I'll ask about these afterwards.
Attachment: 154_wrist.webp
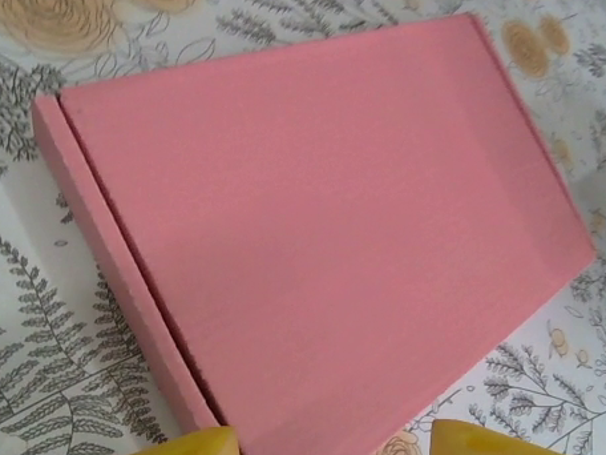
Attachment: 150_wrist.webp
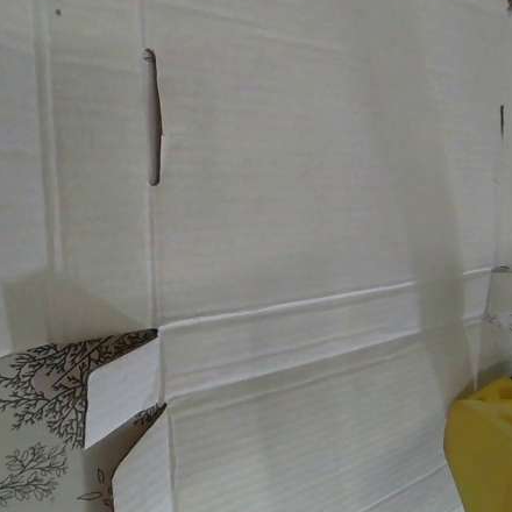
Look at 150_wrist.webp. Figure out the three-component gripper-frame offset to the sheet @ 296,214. 3 cm right / 1 cm up / 9 cm forward
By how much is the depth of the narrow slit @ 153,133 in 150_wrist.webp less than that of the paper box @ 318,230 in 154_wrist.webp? 3 cm
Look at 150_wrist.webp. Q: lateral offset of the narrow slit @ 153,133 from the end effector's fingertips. 2 cm left
